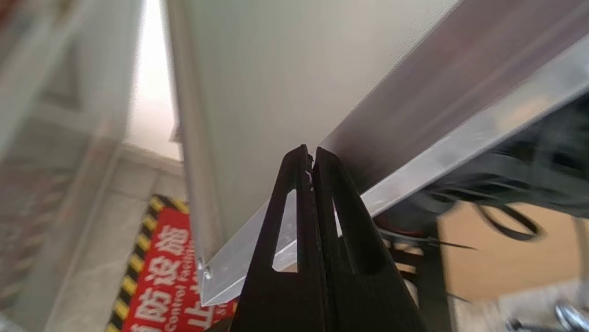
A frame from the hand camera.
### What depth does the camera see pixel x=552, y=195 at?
Around 367 mm.

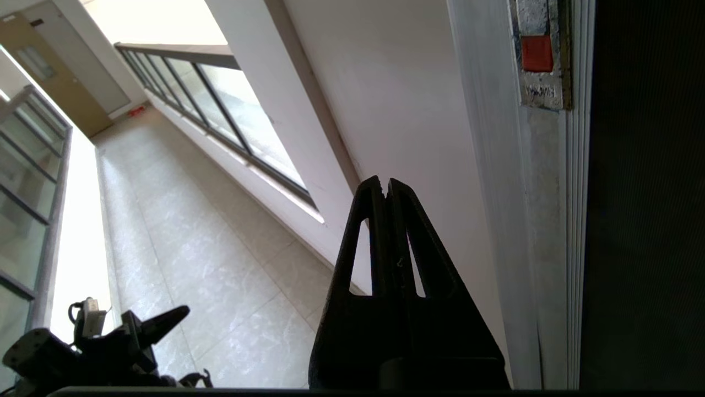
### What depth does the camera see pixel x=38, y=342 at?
Around 483 mm.

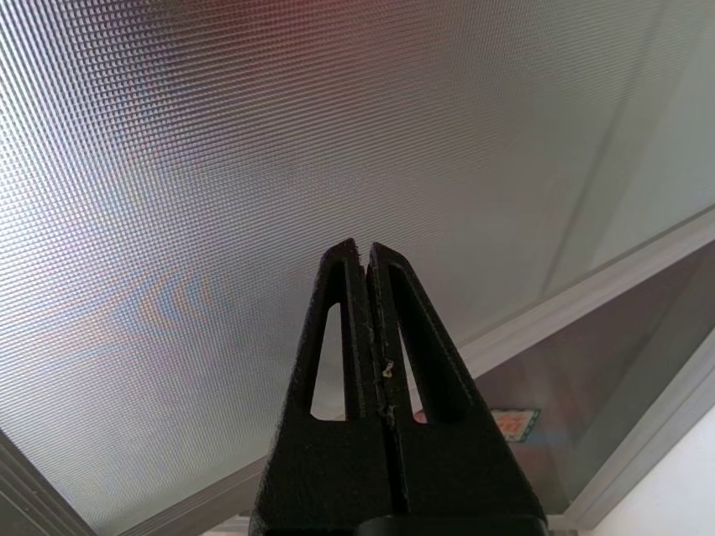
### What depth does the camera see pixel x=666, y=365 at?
Around 617 mm.

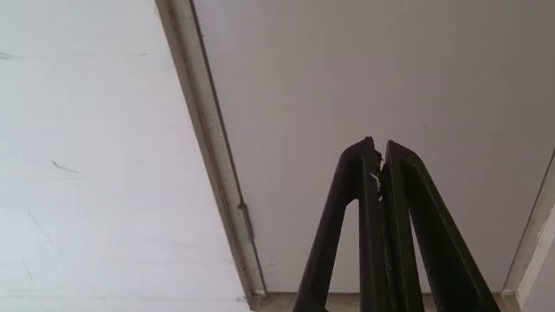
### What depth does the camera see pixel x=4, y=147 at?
Around 874 mm.

